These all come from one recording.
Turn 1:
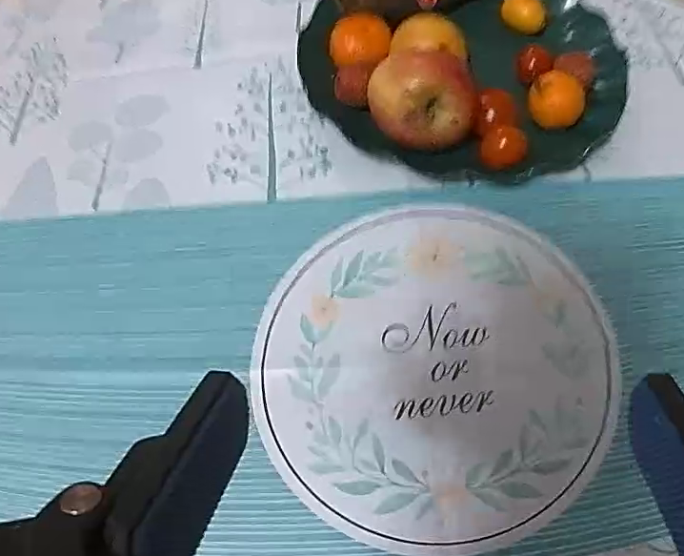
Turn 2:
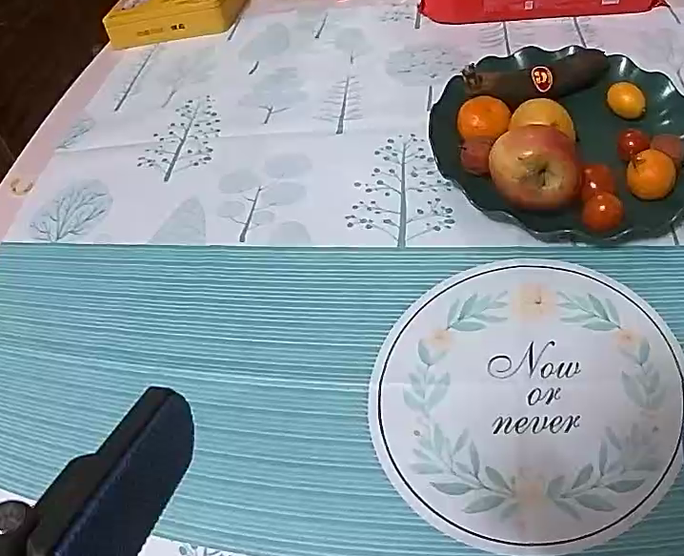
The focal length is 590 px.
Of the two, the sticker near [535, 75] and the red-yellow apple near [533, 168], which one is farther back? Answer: sticker
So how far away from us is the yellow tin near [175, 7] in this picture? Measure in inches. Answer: 26.1
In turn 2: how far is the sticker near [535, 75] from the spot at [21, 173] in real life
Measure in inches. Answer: 21.7
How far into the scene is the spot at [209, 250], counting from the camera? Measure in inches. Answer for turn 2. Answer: 18.2
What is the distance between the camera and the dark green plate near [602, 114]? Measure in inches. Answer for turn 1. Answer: 14.0
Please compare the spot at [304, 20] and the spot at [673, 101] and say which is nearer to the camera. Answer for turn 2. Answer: spot at [673, 101]
